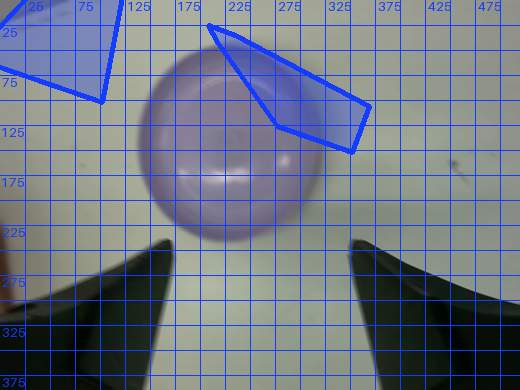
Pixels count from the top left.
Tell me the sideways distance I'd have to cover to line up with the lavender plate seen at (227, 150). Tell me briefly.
That's 3.5 cm left.
